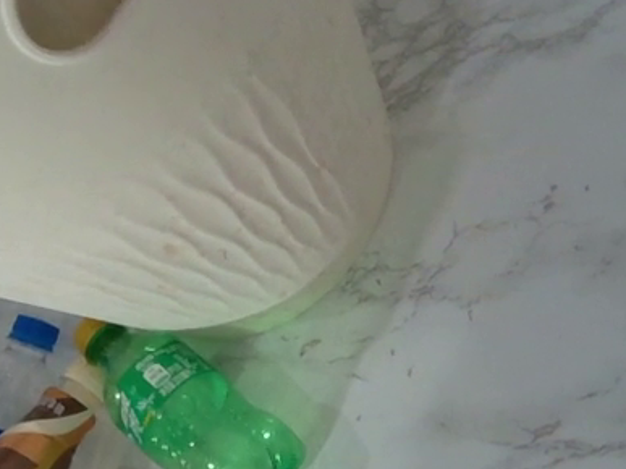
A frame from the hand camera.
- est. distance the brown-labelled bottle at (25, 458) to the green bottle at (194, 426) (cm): 10.6
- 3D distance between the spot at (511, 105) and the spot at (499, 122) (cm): 1.1
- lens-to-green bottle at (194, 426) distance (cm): 31.6
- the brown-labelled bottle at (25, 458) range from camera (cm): 33.3
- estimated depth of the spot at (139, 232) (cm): 21.9
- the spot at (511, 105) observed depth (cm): 37.6
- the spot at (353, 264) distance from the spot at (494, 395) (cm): 10.6
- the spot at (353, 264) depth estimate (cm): 37.6
